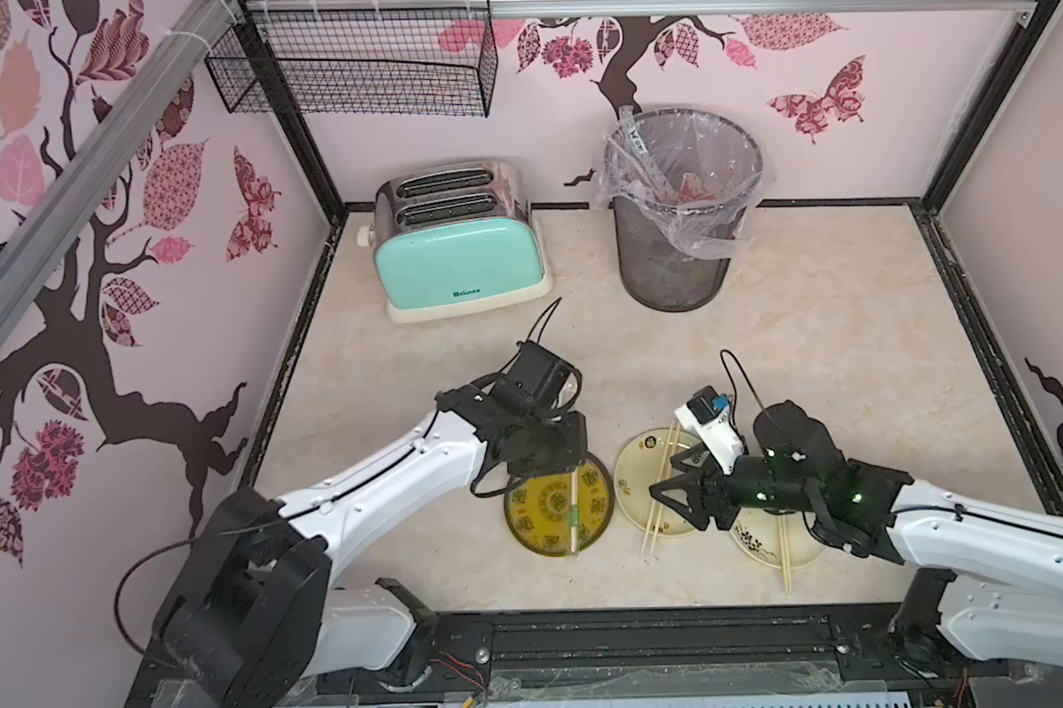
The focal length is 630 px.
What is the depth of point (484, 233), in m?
0.946
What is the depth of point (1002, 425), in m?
0.950
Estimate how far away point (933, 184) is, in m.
1.238
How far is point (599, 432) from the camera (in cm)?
93.4
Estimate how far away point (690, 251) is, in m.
0.916
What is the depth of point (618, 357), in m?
1.037
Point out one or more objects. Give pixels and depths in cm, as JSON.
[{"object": "black base rail", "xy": [448, 654], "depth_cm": 74.0}, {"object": "black mesh trash bin", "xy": [682, 183], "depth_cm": 109.6}, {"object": "clear plastic bin liner", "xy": [700, 173], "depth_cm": 105.9}, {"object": "mint green toaster", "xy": [455, 239], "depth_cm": 94.2}]
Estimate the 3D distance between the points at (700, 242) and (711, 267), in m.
0.105
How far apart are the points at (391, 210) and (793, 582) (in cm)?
78.0
